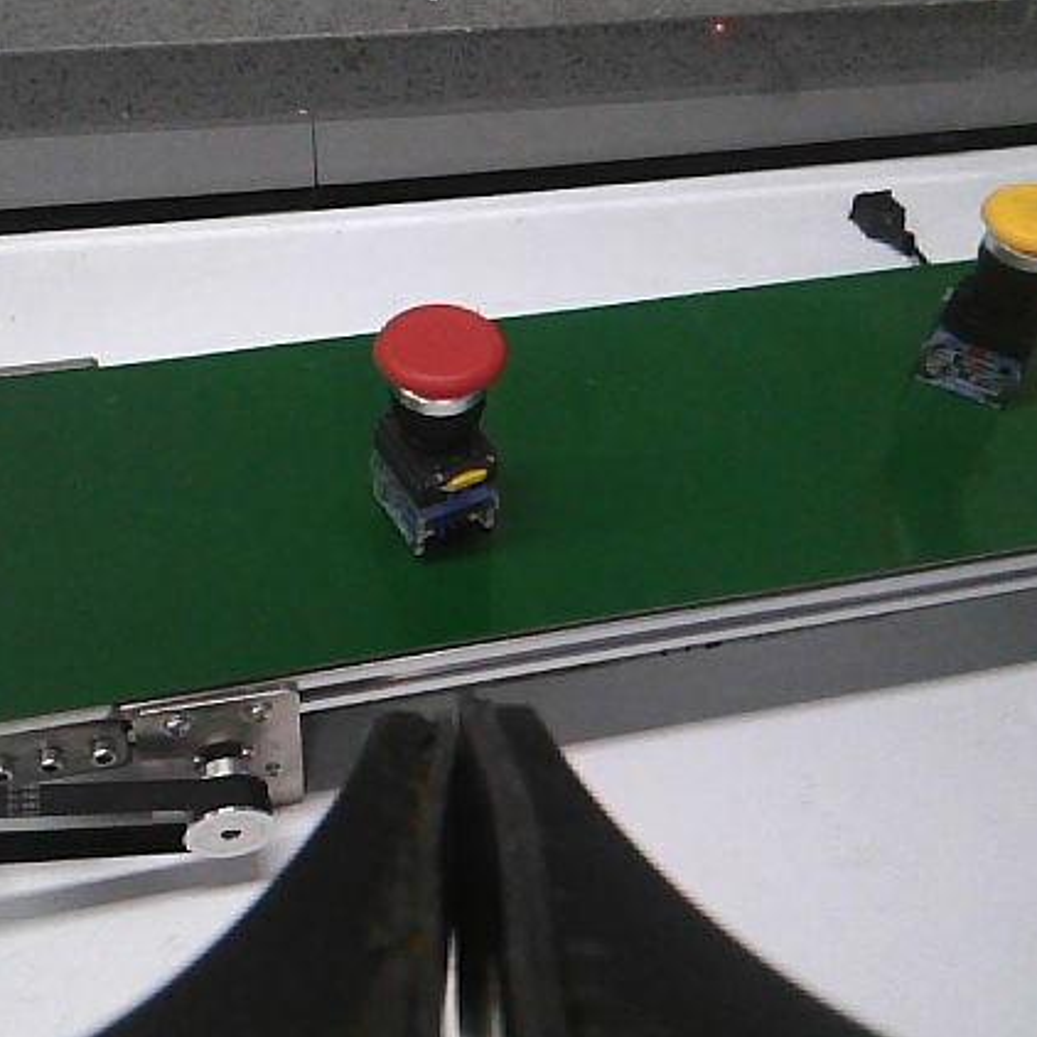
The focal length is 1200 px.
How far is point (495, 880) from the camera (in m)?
0.09
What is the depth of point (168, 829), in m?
0.36
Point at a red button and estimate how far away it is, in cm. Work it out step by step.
Position in the image: (443, 352)
Edges: (374, 352), (504, 352)
Apparent size = 504 − 374 = 130 px
Physical size ≈ 3.7 cm
Distance = focal length × physical size ÷ apparent size = 1200 × 3.7 ÷ 130 = 34.2 cm
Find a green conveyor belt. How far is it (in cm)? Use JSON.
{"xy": [148, 529], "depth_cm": 39.8}
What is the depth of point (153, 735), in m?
0.36
